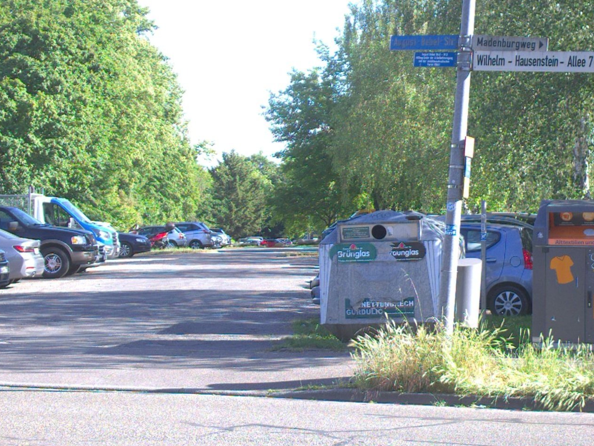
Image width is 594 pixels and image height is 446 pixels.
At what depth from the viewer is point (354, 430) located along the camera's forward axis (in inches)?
508

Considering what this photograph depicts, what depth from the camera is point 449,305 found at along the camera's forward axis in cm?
1898

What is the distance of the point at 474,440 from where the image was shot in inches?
482

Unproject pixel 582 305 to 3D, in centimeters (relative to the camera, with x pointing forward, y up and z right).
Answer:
(1820, -93, 325)

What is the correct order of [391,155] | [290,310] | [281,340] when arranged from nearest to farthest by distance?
[281,340] < [290,310] < [391,155]

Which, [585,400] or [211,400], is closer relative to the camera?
[585,400]

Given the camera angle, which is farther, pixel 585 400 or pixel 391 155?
pixel 391 155

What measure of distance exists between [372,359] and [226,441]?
3978 mm

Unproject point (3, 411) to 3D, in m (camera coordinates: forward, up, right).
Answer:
(14.28, -1.66, -2.60)

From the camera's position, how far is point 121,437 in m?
12.3

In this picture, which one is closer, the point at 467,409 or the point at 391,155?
the point at 467,409

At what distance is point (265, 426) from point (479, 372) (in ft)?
9.95

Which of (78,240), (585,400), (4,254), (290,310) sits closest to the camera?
(585,400)

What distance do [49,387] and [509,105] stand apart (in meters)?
11.2

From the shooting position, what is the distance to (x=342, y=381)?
16458 mm

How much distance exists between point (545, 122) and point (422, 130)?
30753 millimetres

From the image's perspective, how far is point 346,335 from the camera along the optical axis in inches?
836

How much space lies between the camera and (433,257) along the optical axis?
19.0 meters

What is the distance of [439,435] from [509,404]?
2394 millimetres

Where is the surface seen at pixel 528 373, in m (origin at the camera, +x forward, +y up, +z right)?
(15.64, -1.46, 2.27)

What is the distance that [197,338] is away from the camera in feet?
69.4

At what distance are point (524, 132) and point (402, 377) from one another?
11.0 m

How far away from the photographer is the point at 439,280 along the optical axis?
18945 millimetres
